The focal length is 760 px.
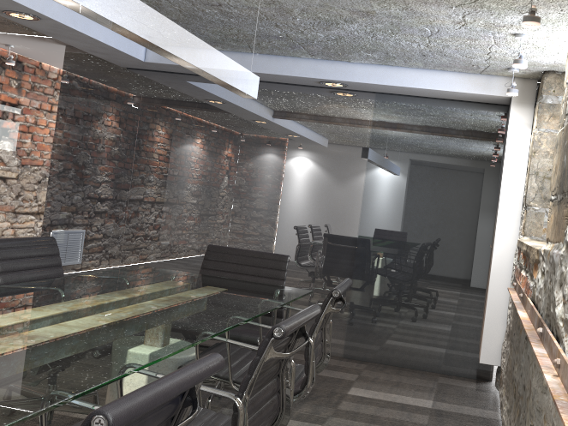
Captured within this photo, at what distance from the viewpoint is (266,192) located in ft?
19.4

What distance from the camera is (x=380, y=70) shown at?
5.27 metres

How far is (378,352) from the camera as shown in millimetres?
5648

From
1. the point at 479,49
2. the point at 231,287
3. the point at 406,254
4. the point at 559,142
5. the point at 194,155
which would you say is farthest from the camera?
the point at 194,155

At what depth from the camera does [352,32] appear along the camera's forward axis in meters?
4.37

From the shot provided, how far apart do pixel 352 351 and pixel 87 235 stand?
2329 millimetres

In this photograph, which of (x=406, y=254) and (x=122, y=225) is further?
(x=122, y=225)

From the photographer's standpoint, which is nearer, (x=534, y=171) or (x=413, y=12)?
(x=413, y=12)

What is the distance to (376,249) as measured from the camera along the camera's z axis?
18.6 ft

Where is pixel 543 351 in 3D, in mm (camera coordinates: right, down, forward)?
(794, 423, 2284)

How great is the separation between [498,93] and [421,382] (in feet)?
6.72

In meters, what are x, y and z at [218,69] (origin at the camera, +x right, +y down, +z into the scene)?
(-0.28, -0.62, 3.30)

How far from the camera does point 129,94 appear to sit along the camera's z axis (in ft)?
20.3

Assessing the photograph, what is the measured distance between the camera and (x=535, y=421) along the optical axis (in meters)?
2.56

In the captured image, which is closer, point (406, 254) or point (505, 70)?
point (505, 70)

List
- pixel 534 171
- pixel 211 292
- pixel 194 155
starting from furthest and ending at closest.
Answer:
1. pixel 194 155
2. pixel 534 171
3. pixel 211 292

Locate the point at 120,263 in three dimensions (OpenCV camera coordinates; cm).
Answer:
(-130, 40, 620)

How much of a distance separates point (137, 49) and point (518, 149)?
281cm

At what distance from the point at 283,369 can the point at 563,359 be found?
89 centimetres

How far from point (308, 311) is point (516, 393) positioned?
1867 mm

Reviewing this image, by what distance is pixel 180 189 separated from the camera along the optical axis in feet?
19.9

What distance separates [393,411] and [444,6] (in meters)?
2.29

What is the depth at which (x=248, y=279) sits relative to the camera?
13.7 feet
